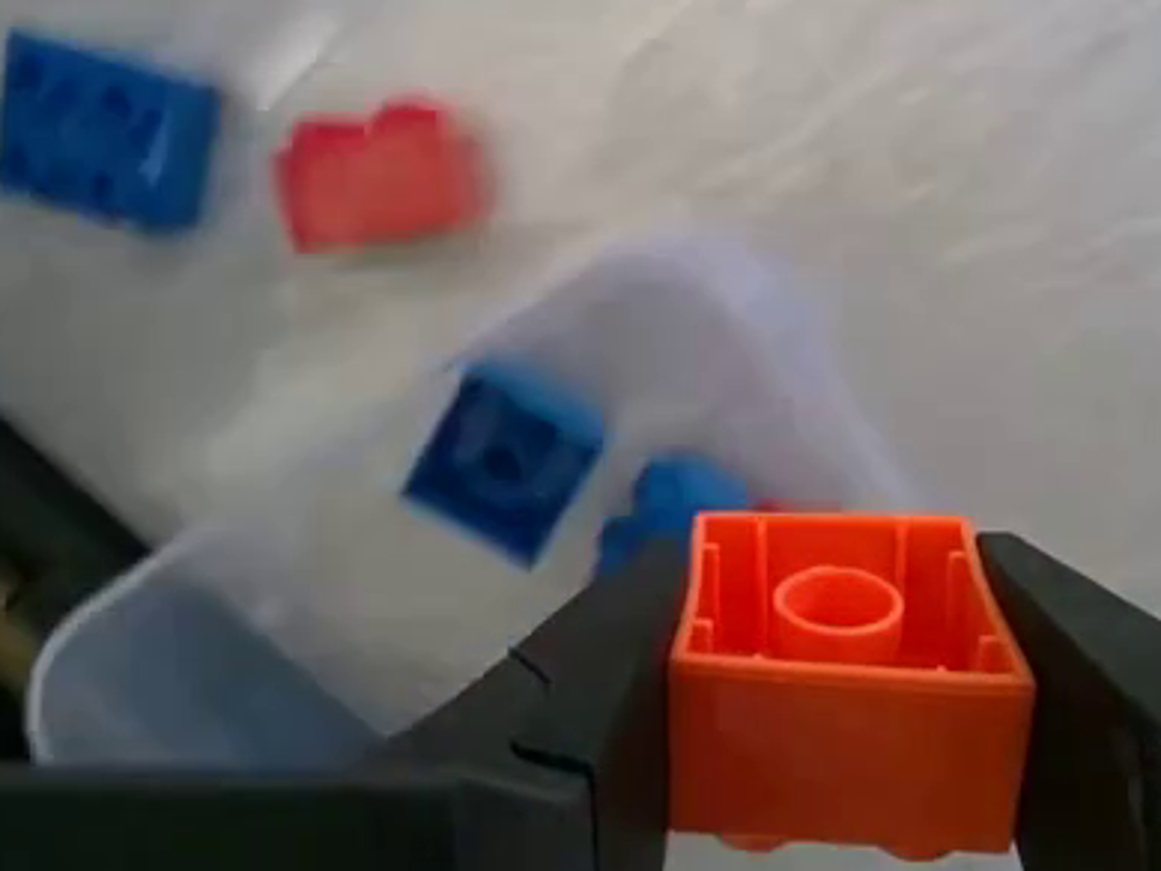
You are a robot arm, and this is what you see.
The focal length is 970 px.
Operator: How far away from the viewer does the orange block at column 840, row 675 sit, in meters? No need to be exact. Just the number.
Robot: 0.08
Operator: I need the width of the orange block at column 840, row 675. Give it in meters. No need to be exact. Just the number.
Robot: 0.03
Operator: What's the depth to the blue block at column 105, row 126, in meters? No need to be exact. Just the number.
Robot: 0.18
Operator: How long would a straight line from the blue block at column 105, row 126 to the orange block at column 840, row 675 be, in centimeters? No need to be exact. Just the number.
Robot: 18
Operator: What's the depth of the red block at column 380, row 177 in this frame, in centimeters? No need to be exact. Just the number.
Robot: 18
